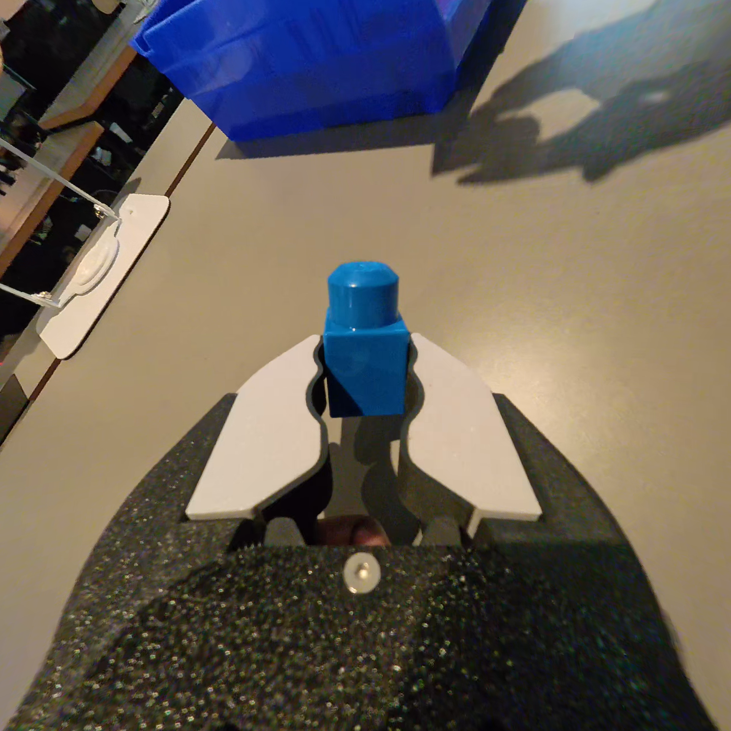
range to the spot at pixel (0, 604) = 0.242 m
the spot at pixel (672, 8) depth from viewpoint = 0.166 m
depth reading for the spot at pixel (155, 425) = 0.236 m
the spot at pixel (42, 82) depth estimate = 1.510 m
